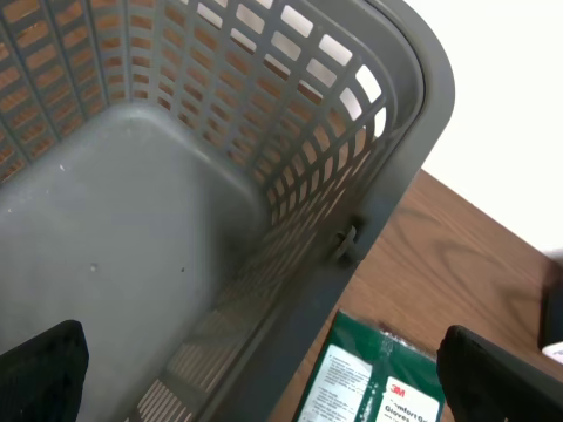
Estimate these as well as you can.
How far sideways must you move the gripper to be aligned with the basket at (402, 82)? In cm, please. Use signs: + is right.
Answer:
+8.8
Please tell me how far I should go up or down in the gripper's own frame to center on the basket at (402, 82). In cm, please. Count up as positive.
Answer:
+4.0
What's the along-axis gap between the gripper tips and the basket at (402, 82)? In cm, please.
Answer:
18.1
